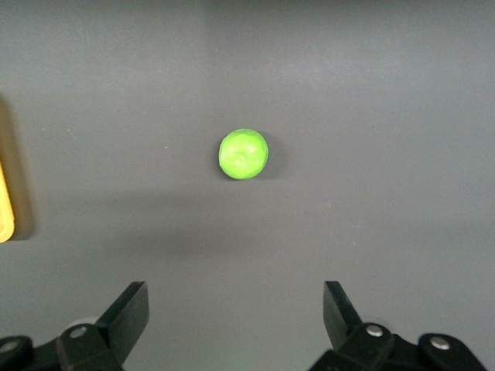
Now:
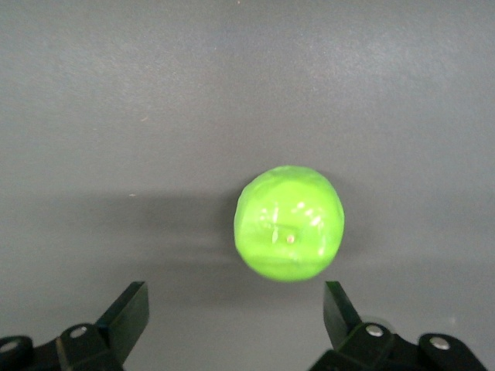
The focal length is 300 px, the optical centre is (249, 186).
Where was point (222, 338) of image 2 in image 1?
[216, 218]
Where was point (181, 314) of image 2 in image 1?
[195, 207]
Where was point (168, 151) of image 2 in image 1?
[186, 124]
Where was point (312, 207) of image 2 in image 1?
[250, 144]
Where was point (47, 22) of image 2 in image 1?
[123, 62]
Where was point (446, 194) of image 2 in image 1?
[321, 140]
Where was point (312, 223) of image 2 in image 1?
[250, 151]
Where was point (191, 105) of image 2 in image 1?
[196, 101]
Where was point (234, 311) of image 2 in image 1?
[222, 204]
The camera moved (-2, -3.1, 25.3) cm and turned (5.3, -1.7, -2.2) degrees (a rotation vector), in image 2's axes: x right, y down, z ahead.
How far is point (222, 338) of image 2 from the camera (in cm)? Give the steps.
Match in image 1: (216, 218)
Lens distortion: small
Corrected for the turn = (216, 218) rotated by (-5.3, 1.7, 2.2) degrees = (223, 245)
Parallax in y = 245 - 338 = -93 px
Pixels from centre = 245 - 186 = 59 px
Depth = (focal length × move down - pixels from centre × move ahead) / parallax = (300 × (-3.1) - 59 × 25.3) / (-93) = (-930 - 1492.7) / (-93) = -2422.7 / (-93) = 26.1 cm
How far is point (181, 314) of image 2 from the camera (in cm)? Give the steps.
Match in image 1: (195, 207)
Lens distortion: small
Corrected for the turn = (195, 207) rotated by (-5.3, 1.7, 2.2) degrees = (202, 233)
Parallax in y = 233 - 314 = -81 px
Pixels from centre = 233 - 186 = 47 px
Depth = (focal length × move down - pixels from centre × move ahead) / parallax = (300 × (-3.1) - 47 × 25.3) / (-81) = (-930 - 1189.1) / (-81) = -2119.1 / (-81) = 26.2 cm
